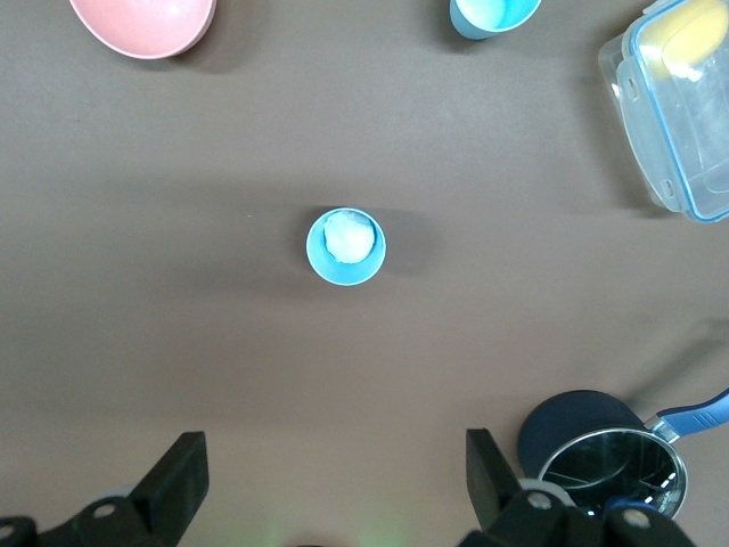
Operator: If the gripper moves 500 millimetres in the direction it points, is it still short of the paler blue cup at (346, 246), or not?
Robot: No.
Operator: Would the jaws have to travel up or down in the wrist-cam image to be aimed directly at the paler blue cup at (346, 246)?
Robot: Up.
